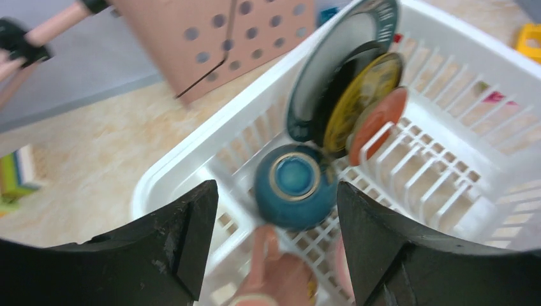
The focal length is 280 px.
### What's the depth to the cup @ <279, 284> (cm)? Answer in JSON.
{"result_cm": 25.9}

### side-to-side offset of the handle @ <265, 234> from fingertips
Answer in cm. Answer in JSON. Positive means right.
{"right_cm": -1.0}

### In gripper-forward terms, how far away is the dish rack @ <474, 137> from the tips (cm)? Answer in JSON.
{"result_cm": 18.6}

### What forward distance along the tool axis separates the fingertips from the handle @ <265, 234> (cm)? Answer in JSON.
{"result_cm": 4.2}

### Left or right: which way must the jaws travel to line up with the dish rack @ <474, 137>? Answer in JSON.
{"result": "right"}

### lateral offset of the cup @ <279, 284> from the gripper fingers (cm)? Answer in JSON. Use signs: + is right.
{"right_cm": 0.4}

